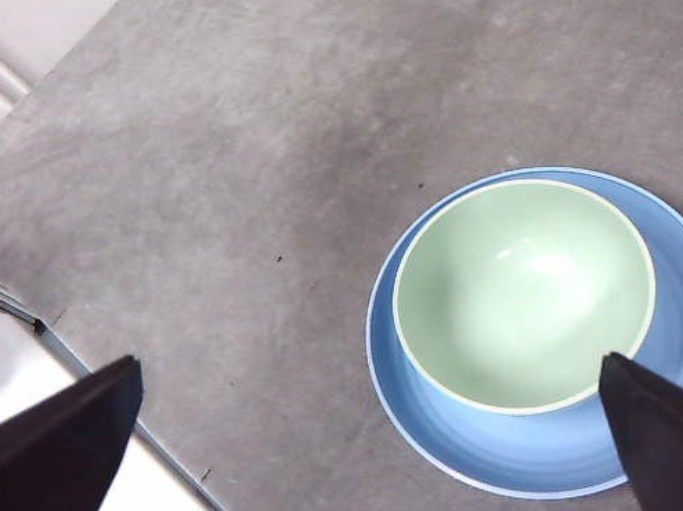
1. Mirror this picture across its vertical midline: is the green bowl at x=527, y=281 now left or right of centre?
Left.
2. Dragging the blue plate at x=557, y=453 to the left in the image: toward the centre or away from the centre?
Toward the centre.
